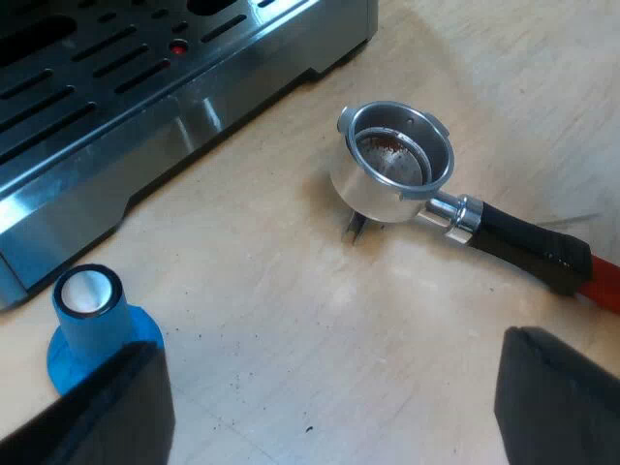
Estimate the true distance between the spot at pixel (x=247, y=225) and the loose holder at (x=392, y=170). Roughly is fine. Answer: It comes to 3 inches.
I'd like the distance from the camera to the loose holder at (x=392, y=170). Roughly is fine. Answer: Somewhere near 13 inches.
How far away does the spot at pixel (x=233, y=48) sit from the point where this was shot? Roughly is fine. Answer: That's 13 inches.
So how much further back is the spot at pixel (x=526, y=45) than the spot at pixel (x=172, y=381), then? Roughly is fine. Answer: Estimated 8 inches.
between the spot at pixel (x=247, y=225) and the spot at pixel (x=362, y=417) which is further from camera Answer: I think the spot at pixel (x=247, y=225).
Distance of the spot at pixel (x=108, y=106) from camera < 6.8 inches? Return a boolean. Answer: False
